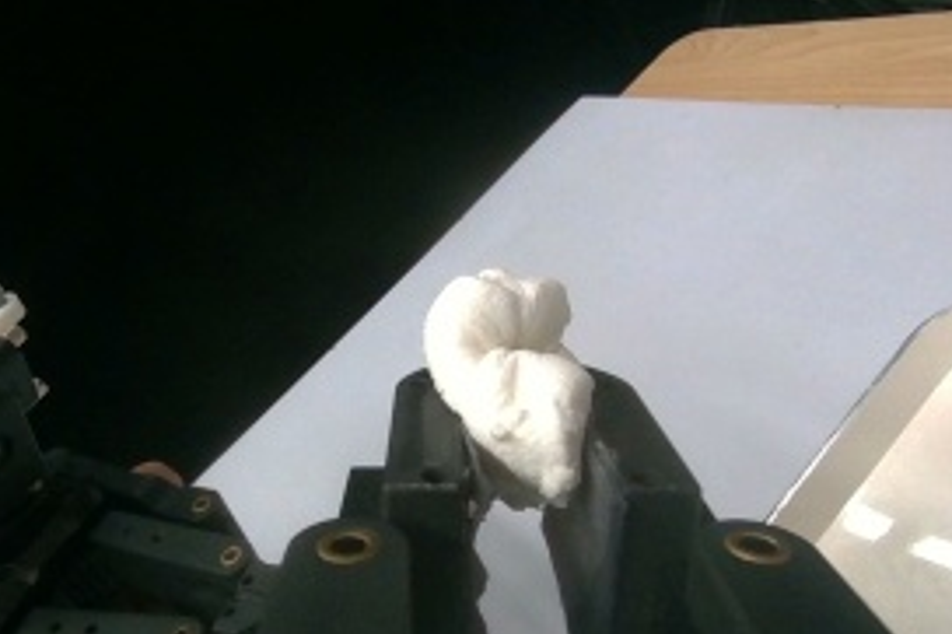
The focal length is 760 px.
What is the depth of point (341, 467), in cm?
41.7
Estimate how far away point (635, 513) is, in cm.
7.6
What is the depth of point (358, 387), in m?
0.46
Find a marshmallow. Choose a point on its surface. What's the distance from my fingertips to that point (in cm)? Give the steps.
Where the fingertips would meet: at (493, 432), depth ≈ 11.2 cm
Marshmallow: at (512, 383), depth ≈ 9.2 cm
Forward = object depth − fingertip depth = 9.2 − 11.2 = -2.0 cm
Right of the fingertips ≈ 0.1 cm
Down from the fingertips ≈ -0.7 cm
Straight-line distance = √(forward² + right² + down²) = √((-2.0)² + 0.1² + (-0.7)²) = 2.1 cm
